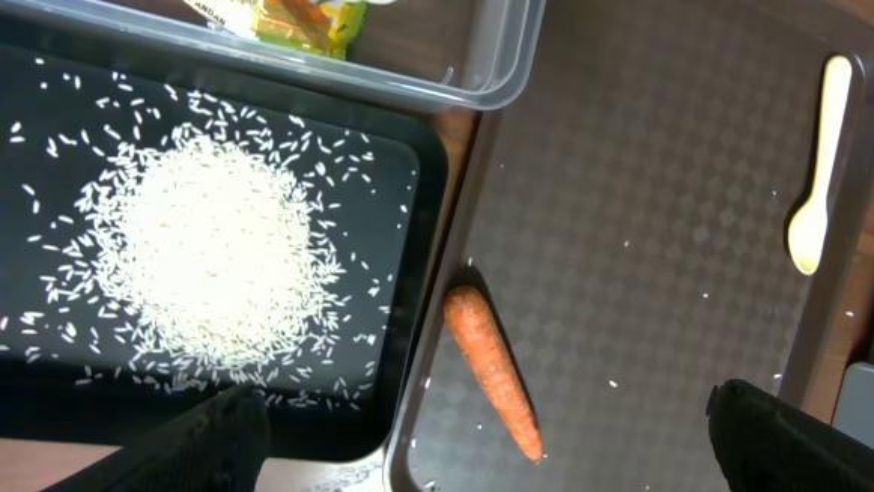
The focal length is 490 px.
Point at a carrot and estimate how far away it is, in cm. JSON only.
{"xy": [470, 318], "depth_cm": 29.3}
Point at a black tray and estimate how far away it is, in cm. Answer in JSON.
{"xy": [101, 413], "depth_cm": 25.3}
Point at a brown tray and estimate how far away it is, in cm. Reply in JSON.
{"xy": [637, 182], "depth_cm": 32.9}
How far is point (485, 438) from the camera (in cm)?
32.1
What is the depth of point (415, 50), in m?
0.29
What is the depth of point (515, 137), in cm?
30.5
